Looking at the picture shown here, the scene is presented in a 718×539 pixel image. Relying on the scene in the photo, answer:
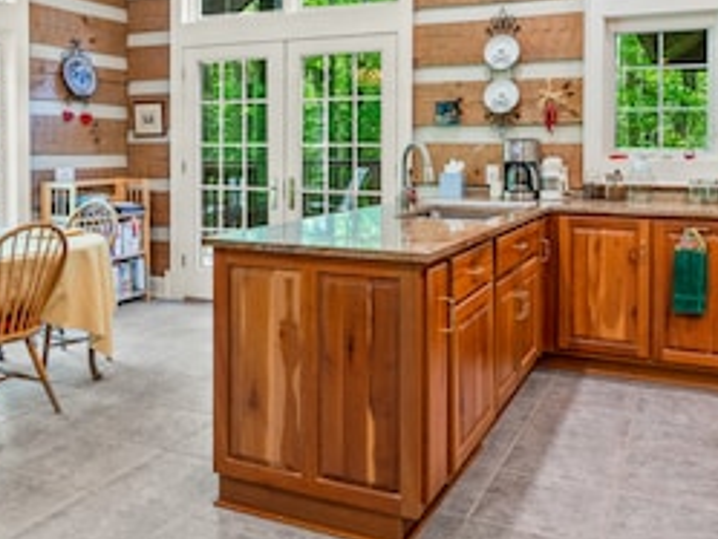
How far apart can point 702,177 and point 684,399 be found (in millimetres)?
1319

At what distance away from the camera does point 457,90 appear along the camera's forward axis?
16.5 feet

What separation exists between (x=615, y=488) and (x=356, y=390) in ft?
3.67

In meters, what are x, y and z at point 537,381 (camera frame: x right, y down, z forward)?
(0.92, 0.55, 4.20)

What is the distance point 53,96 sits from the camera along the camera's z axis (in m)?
5.49

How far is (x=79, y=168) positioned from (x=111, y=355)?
2296 millimetres

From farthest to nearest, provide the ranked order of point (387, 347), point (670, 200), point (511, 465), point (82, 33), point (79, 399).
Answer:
point (82, 33) → point (670, 200) → point (79, 399) → point (511, 465) → point (387, 347)

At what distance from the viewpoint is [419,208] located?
4.08 meters

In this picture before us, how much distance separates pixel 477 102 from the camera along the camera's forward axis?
16.3ft

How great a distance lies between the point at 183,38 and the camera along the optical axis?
5850 millimetres

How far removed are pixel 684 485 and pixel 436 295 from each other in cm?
127

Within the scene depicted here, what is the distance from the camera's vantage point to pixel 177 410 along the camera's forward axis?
3733 mm

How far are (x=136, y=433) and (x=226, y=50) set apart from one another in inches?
130

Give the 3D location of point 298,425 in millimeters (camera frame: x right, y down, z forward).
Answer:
(-205, 491, 2639)

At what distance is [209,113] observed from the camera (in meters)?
5.93

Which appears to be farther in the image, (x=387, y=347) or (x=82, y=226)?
(x=82, y=226)

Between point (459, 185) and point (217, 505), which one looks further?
point (459, 185)

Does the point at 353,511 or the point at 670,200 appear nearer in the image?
the point at 353,511

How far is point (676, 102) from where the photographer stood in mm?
4577

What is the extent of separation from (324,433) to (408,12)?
3376 mm

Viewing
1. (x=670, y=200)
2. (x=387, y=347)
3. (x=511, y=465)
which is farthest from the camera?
(x=670, y=200)

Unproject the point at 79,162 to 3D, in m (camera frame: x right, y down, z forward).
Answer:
(-2.16, -0.84, 5.81)

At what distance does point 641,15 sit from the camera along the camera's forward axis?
177 inches
